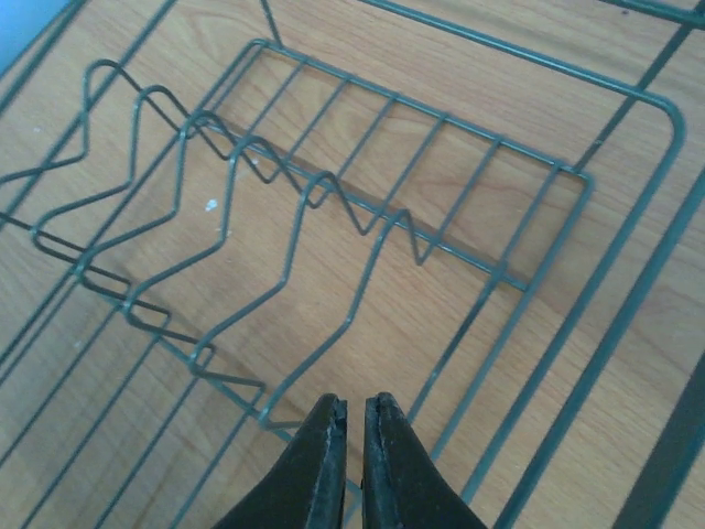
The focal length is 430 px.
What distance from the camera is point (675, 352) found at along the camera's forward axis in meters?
0.169

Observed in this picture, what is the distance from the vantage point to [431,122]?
0.730ft

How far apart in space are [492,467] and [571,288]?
0.269ft

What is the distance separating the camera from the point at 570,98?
8.18 inches

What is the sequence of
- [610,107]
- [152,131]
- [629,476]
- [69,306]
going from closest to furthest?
1. [629,476]
2. [610,107]
3. [69,306]
4. [152,131]

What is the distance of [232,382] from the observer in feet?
0.690

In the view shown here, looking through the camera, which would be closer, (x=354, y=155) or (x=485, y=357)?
(x=485, y=357)

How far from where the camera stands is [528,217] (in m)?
0.197

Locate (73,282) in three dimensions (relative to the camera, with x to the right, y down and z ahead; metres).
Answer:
(-0.164, 0.012, 0.251)

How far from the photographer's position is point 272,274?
222mm

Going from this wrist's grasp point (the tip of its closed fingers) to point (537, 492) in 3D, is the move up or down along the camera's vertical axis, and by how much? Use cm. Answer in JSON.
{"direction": "down", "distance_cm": 5.8}

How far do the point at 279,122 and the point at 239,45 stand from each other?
6.9 centimetres

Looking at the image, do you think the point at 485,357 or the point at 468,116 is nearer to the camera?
the point at 485,357

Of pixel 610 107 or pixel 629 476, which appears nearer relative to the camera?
pixel 629 476

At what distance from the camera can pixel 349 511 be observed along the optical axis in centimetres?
18.0

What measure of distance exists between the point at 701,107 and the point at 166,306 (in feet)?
0.906

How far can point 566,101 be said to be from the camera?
0.682 feet

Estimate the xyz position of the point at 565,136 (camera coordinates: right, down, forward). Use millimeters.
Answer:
(101, -60, 203)

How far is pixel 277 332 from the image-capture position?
212mm

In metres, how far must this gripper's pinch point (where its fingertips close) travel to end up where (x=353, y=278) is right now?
0.117

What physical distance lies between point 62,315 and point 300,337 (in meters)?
0.148

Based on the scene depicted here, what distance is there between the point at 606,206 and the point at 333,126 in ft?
0.463

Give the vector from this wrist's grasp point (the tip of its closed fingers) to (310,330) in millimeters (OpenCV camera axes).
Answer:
(-22, 0, 113)

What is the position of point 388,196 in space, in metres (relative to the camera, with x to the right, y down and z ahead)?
(0.018, -0.033, 0.216)

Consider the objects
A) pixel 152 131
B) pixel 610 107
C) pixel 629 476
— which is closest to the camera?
pixel 629 476

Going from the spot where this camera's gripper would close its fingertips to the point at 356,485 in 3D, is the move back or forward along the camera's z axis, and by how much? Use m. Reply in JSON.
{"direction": "forward", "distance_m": 0.085}
